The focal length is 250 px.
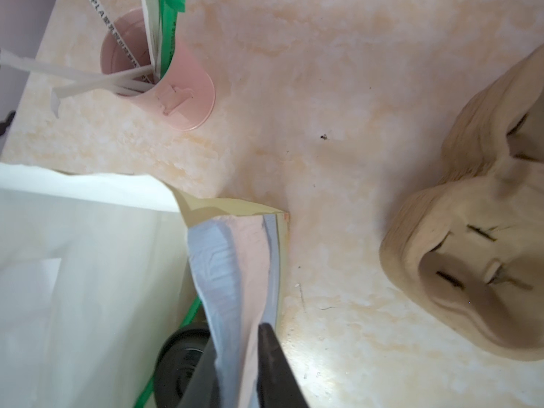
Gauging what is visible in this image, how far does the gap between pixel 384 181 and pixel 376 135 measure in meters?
0.054

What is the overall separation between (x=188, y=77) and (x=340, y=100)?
19.1 centimetres

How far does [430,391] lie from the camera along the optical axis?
30.6 cm

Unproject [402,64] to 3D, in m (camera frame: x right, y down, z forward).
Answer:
(0.155, -0.158, 0.317)

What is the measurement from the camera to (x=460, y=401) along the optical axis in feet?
0.990

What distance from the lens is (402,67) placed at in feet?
1.041

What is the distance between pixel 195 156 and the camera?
35.0cm

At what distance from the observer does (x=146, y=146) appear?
361mm

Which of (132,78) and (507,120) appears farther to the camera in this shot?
(132,78)

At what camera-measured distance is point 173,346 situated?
0.215 m

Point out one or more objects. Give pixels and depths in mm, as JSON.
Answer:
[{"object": "pink cup", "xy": [181, 90], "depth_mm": 263}]

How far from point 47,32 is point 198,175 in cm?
39.9

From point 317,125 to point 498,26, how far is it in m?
0.215

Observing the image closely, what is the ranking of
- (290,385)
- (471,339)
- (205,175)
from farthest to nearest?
(205,175) > (471,339) > (290,385)

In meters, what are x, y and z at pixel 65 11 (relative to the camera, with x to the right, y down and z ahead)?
(-0.370, -0.325, 0.390)

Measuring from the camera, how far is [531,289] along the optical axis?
207 millimetres

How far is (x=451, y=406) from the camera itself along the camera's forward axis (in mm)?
303
